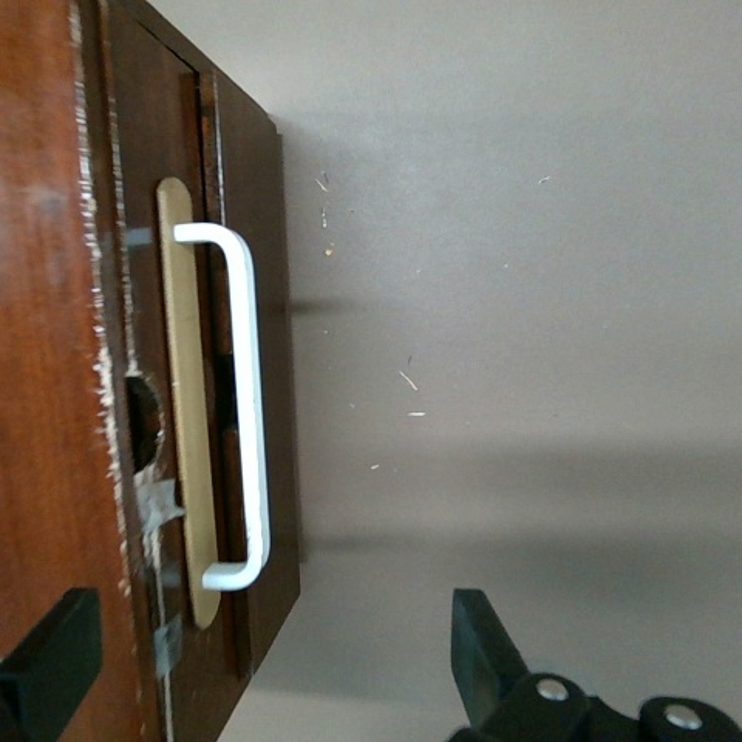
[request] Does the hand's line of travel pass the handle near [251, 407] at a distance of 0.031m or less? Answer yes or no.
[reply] no
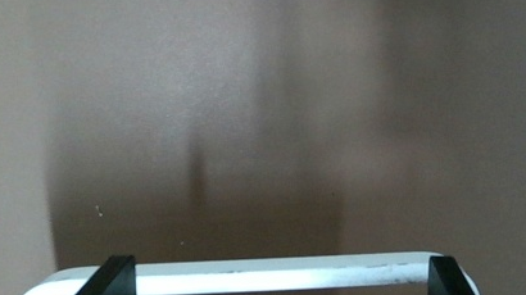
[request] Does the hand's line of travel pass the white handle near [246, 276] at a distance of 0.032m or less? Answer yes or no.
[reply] yes
